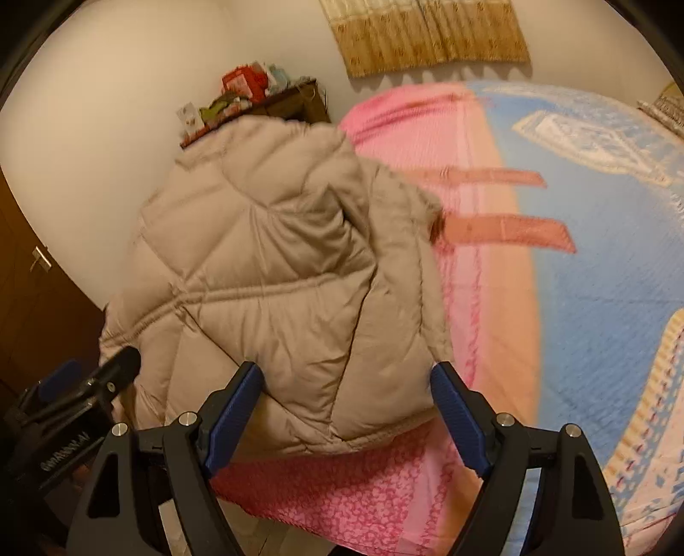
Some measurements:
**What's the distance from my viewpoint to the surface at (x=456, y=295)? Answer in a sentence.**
The surface at (x=456, y=295) sits about 19.2 centimetres away.

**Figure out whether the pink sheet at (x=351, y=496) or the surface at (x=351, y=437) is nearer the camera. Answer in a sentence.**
The closer one is the surface at (x=351, y=437).

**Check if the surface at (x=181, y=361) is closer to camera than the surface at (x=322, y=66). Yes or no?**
yes

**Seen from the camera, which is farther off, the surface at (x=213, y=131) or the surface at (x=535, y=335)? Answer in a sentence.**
The surface at (x=213, y=131) is farther.

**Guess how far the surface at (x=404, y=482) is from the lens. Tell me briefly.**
Around 13.1 centimetres.

